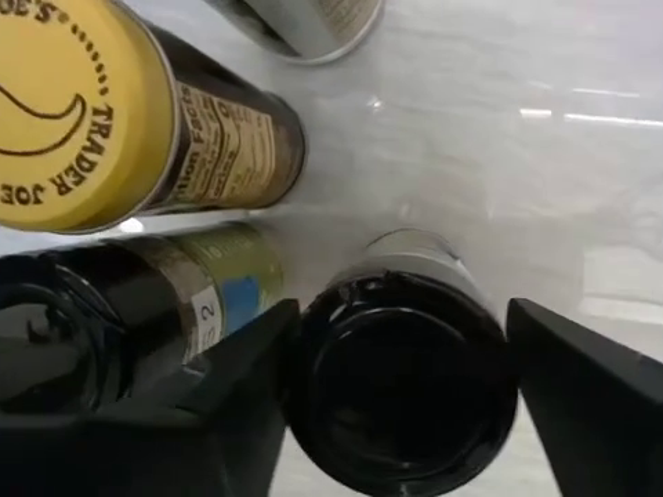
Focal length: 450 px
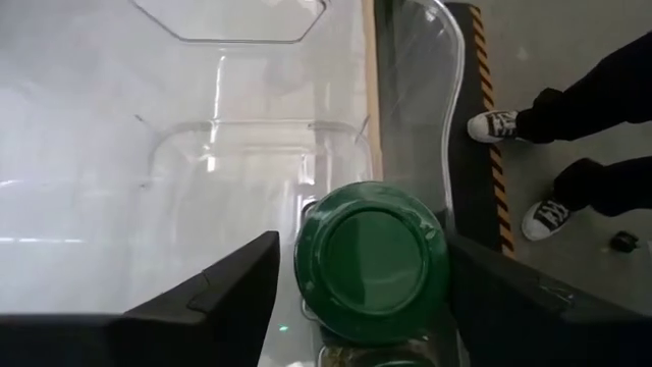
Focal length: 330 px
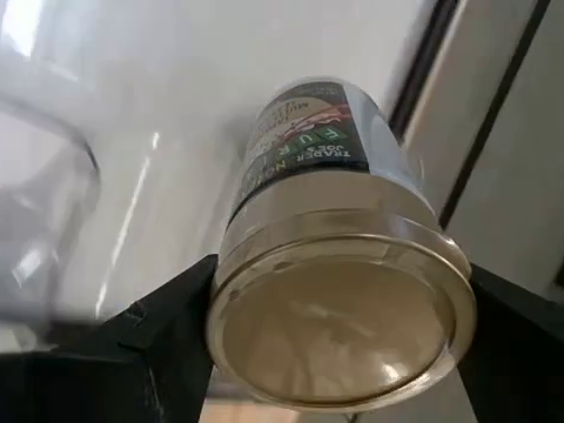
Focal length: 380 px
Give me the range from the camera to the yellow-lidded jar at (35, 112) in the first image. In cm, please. 8.8
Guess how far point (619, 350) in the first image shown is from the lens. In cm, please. 7.4
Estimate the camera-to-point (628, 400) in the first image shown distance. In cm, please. 6.2
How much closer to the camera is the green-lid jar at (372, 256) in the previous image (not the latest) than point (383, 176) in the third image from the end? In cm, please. 9.2
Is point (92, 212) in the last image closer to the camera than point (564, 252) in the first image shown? Nope.
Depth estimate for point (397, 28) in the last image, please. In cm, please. 41.5
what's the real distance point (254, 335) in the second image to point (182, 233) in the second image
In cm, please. 13.8
